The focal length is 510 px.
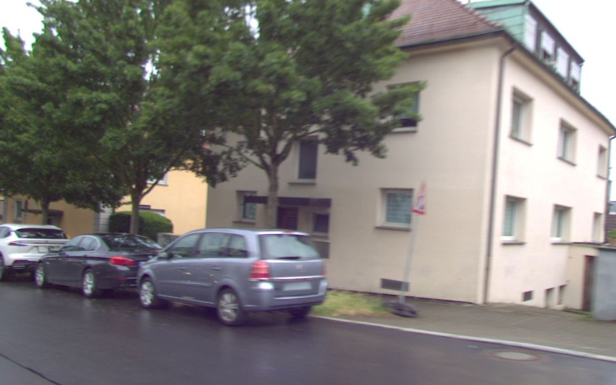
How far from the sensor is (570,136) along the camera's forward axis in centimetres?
1846

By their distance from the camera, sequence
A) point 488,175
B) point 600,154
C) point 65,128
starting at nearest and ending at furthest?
1. point 488,175
2. point 65,128
3. point 600,154

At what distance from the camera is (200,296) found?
29.5 ft

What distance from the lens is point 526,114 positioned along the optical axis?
14799 millimetres

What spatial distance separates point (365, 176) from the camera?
14922 mm

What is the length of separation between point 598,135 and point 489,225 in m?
11.6

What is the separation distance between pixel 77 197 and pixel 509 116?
54.2 feet

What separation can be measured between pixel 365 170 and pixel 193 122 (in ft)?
17.7

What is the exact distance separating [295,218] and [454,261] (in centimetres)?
611

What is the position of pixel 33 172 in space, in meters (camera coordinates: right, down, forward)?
(-10.05, -0.70, 20.23)

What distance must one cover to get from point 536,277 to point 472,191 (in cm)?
487

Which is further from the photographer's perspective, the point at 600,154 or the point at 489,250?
the point at 600,154

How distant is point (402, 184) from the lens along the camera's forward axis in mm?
13999

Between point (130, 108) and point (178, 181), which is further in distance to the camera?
point (178, 181)

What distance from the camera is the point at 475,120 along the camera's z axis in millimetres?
12663

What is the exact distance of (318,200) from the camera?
604 inches

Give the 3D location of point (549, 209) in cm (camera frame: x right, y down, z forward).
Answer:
(802, 55, 1611)

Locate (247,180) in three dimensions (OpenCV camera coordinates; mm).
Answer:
(-2109, -395, 18508)

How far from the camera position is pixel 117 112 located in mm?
14656

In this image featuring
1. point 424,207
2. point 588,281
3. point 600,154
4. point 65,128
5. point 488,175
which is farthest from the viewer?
point 600,154

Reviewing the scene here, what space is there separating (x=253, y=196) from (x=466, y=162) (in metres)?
8.54

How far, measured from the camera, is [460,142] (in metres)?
12.9

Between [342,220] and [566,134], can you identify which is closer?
[342,220]
